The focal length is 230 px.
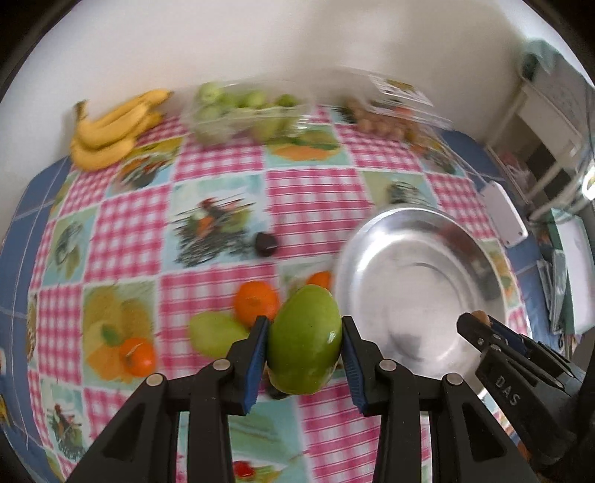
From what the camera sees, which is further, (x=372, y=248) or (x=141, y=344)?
(x=372, y=248)

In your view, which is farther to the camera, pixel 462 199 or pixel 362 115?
pixel 362 115

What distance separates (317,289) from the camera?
0.11 meters

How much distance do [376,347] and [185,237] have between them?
22.2 centimetres

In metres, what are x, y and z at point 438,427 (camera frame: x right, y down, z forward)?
(0.046, 0.056, 0.051)

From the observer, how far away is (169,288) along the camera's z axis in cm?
20.4

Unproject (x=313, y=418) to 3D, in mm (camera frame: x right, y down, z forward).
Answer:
(11, 140, 170)

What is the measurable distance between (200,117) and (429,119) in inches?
13.90

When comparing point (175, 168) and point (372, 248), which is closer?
point (372, 248)

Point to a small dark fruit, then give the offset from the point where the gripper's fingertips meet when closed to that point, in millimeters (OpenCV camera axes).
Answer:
(265, 243), offset (-34, -51, 85)

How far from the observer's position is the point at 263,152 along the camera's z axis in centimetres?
28.9

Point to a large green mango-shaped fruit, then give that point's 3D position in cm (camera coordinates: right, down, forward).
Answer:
(305, 340), at (0.2, 3.4, 9.5)

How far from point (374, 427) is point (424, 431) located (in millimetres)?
65

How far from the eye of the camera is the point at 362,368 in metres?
0.08

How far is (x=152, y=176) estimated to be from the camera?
0.841 feet

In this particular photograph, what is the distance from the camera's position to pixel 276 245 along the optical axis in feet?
0.71

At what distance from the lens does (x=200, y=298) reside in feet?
0.67

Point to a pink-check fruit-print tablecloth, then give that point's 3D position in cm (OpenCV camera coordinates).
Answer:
[312, 201], at (1.3, -7.1, 26.4)

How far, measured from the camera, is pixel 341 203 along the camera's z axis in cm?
26.8

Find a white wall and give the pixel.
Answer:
(260, 45)

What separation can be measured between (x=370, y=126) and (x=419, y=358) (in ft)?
1.18
